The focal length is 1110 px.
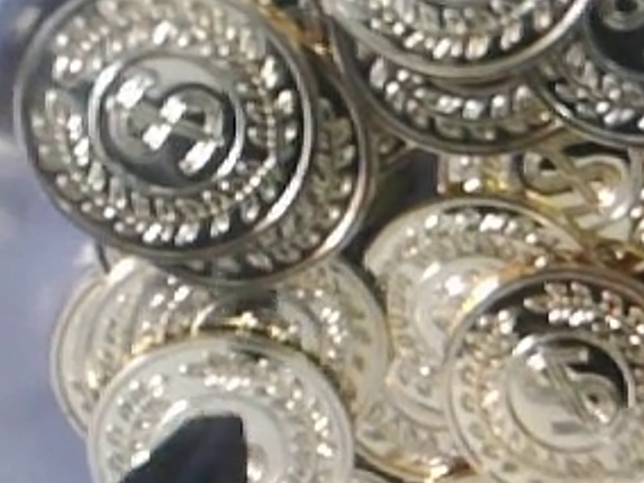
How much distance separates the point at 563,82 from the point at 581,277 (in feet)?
0.087

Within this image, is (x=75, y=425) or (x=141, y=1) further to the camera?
(x=75, y=425)

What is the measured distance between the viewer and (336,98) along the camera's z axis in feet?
0.440

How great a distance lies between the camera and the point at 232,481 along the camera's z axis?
11.3 cm

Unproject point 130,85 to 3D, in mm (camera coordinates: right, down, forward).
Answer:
(-22, -18, 133)

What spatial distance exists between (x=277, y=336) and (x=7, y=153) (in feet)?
0.130

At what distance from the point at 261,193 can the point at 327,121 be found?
0.012 meters

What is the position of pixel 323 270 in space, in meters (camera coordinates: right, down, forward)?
(0.000, 0.004, 0.144)

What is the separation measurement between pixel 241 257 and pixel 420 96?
0.030 metres

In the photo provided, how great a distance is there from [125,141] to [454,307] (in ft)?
0.151

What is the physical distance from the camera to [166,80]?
13.2 cm

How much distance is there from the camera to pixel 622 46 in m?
0.125

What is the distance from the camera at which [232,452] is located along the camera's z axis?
0.368 ft

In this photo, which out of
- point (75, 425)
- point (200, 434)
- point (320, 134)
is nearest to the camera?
point (200, 434)

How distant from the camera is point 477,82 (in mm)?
128

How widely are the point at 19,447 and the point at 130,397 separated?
0.017 meters

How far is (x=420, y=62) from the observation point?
127 mm

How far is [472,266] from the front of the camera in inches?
5.61

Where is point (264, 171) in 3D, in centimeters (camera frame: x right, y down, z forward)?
(-0.7, -0.8, 13.5)

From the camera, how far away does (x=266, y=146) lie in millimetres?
134

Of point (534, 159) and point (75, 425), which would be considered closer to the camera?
point (534, 159)

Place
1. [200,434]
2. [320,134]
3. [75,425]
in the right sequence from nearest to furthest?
1. [200,434]
2. [320,134]
3. [75,425]
